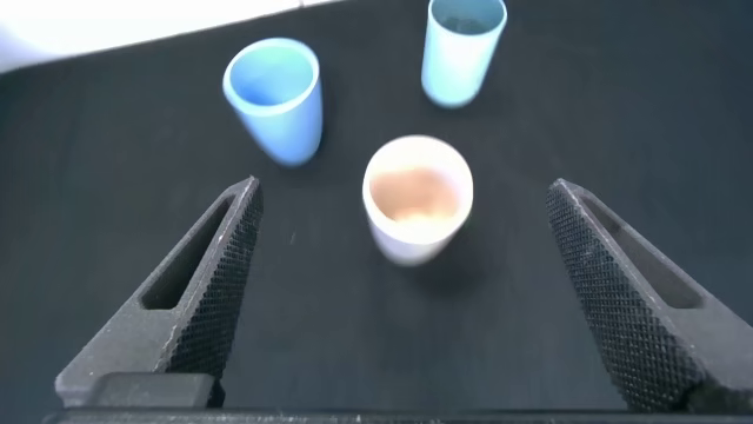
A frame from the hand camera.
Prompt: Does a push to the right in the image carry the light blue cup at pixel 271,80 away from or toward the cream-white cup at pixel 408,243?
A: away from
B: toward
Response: B

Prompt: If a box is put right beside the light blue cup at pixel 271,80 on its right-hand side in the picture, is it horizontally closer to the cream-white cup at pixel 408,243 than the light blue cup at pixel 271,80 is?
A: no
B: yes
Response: B

